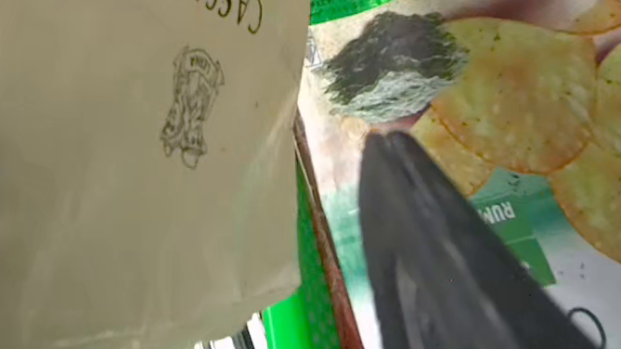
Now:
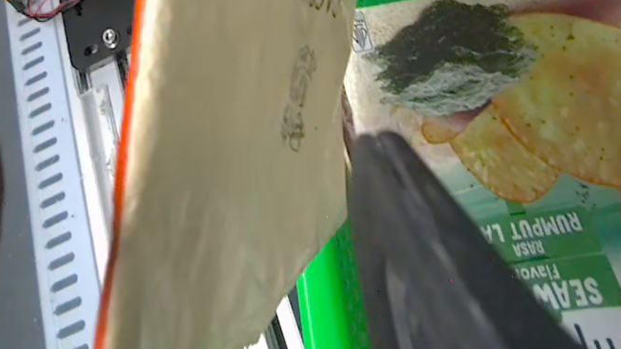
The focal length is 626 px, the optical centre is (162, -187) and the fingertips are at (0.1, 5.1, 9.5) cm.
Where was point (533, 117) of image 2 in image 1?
[468, 116]
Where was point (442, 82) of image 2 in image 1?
[386, 90]
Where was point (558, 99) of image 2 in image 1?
[490, 97]
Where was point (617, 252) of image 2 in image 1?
[546, 234]
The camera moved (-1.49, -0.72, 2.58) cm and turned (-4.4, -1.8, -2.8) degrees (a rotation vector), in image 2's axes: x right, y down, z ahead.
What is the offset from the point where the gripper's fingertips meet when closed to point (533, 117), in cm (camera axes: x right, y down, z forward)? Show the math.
Match in image 1: (468, 116)
Lens distortion: small
Corrected for the turn = (468, 116) rotated by (4.4, 1.8, 2.8) degrees = (468, 77)
Disparity in x = 468 - 533 = -65 px
Pixels from centre = 468 - 162 = 306 px
Depth = (focal length × move right - pixels from centre × move ahead) / disparity = (626 × (-1.49) - 306 × 2.58) / (-65) = (-932.74 - 789.48) / (-65) = -1722.22 / (-65) = 26.5 cm
Right of the camera ≈ 15.7 cm
Down from the camera ≈ 12.1 cm
From the fingertips = (right, down, depth) - fingertips = (15.7, 12.1, 26.5) - (0.1, 5.1, 9.5) = (15.6, 7.0, 17.0) cm
Is that point where the fingertips would close? no
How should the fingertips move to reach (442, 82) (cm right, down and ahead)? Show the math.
Match in image 1: (386, 90)
Lens distortion: small
Corrected for the turn = (386, 90) rotated by (4.4, 1.8, 2.8) degrees = (389, 48)
Disparity in x = 389 - 442 = -53 px
Pixels from centre = 389 - 162 = 227 px
Depth = (focal length × move right - pixels from centre × move ahead) / disparity = (626 × (-1.49) - 227 × 2.58) / (-53) = (-932.74 - 585.66) / (-53) = -1518.4 / (-53) = 28.6 cm
Right of the camera ≈ 12.8 cm
Down from the camera ≈ 11.5 cm
From the fingertips = (right, down, depth) - fingertips = (12.8, 11.5, 28.6) - (0.1, 5.1, 9.5) = (12.7, 6.4, 19.1) cm
Is that point where the fingertips would close? no
